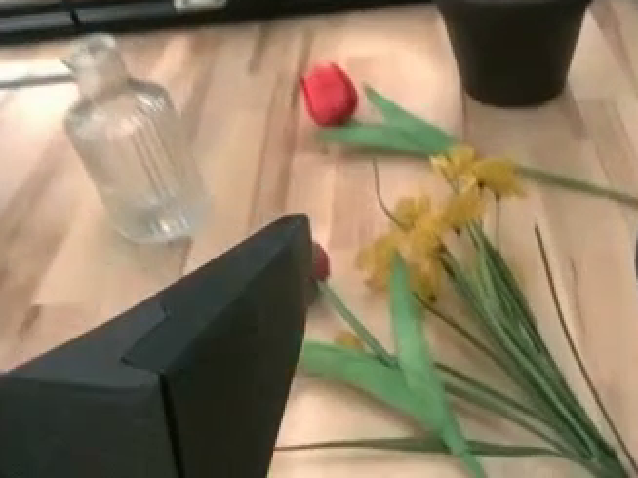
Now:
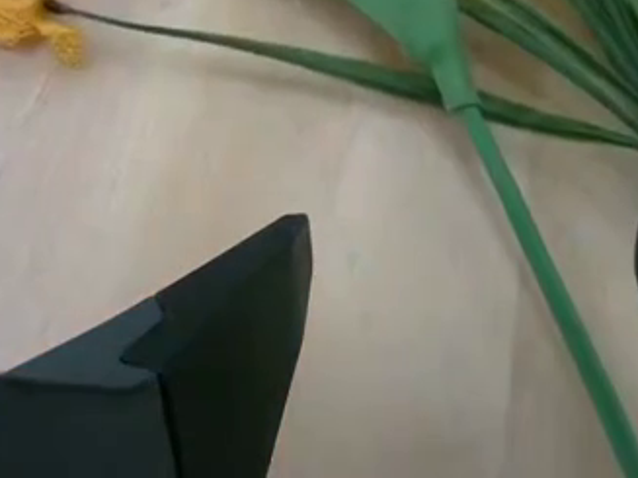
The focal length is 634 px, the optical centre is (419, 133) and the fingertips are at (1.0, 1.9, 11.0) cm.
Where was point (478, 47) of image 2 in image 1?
[462, 410]
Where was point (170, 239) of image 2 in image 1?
out of view
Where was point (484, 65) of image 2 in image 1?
[468, 419]
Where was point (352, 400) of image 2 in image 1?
out of view
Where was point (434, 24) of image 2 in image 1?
[437, 411]
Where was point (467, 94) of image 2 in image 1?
[462, 445]
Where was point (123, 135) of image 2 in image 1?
out of view
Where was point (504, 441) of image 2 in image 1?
out of view
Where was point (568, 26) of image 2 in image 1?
[507, 389]
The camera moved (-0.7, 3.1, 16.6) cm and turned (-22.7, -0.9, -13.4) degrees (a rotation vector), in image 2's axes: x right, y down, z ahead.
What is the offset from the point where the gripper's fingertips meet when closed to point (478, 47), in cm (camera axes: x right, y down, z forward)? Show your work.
In image 1: (462, 410)
Lens distortion: small
With the camera's turn undone = (462, 410) rotated by (22.7, 0.9, 13.4) degrees = (436, 148)
Shift in y = 148 - 47 = 101 px
Pixels from centre = 148 - 133 = 15 px
Depth = (focal length * move down - pixels from centre * move ahead) / shift = (634 * 3.1 - 15 * 16.6) / 101 = (1965.4 - 249) / 101 = 1716.4 / 101 = 17.0 cm
Right of the camera = (x - centre x) * depth / focal length = (478 - 419) * 17.0 / 634 = 1.6 cm
Down from the camera = (y - centre y) * depth / focal length = (47 - 133) * 17.0 / 634 = -2.3 cm
Offset = (right, down, depth) - fingertips = (1.6, -2.3, 17.0) - (1.0, 1.9, 11.0) = (0.6, -4.2, 6.0) cm
Between the fingers? no
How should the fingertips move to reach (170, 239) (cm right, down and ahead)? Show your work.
In image 1: out of view, so can't triangulate
Depth by eye ~ 13.3 cm
Right of the camera = (x - centre x) * depth / focal length = (170 - 419) * 13.3 / 634 = -5.2 cm
Down from the camera = (y - centre y) * depth / focal length = (239 - 133) * 13.3 / 634 = 2.2 cm
Offset = (right, down, depth) - fingertips = (-5.2, 2.2, 13.3) - (1.0, 1.9, 11.0) = (-6.2, 0.3, 2.3) cm
Between the fingers? no
